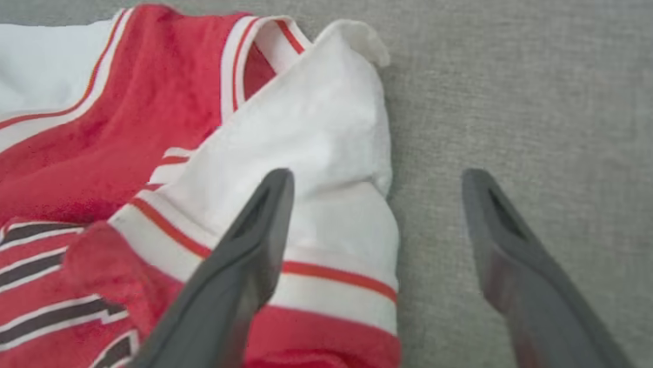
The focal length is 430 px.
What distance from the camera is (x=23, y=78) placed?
0.229 metres

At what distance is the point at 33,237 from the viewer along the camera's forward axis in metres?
0.156

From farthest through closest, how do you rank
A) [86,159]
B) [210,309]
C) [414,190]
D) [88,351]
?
[86,159], [414,190], [88,351], [210,309]

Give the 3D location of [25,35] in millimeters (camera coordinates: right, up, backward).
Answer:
(-167, 83, -242)

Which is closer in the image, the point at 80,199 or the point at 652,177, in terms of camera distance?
the point at 652,177

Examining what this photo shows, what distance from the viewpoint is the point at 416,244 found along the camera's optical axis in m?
0.150

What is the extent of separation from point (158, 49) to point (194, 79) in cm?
2.8

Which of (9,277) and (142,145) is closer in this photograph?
(9,277)

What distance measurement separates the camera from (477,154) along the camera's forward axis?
6.06 inches

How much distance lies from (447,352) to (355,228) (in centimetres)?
5.2

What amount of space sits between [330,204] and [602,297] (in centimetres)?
9.3

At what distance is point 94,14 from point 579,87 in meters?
0.248

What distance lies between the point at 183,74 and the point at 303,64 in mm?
81

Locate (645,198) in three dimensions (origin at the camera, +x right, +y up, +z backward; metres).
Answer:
(0.110, -0.005, -0.135)

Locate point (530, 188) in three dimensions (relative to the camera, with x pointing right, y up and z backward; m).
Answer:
(0.073, -0.002, -0.146)

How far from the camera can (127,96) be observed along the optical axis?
198 mm

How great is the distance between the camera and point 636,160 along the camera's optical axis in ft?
0.457

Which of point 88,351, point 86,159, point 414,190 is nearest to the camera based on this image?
point 88,351

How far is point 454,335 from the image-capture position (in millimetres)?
139

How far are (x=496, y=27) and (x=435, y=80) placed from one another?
37 mm

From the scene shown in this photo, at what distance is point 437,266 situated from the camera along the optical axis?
0.146 metres

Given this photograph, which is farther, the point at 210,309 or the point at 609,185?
the point at 609,185

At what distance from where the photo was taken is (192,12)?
0.717ft
